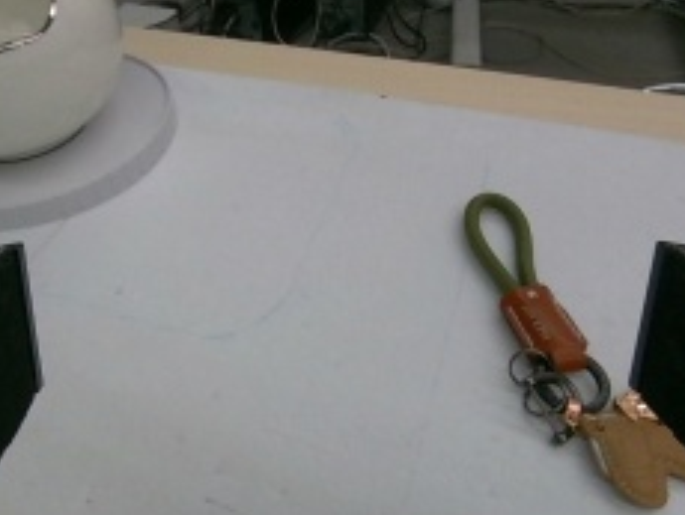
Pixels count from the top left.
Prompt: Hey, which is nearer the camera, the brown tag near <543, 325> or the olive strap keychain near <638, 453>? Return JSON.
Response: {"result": "olive strap keychain"}

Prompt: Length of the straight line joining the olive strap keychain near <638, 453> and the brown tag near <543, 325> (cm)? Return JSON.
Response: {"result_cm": 5.5}

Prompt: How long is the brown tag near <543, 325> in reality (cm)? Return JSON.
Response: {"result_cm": 3.9}

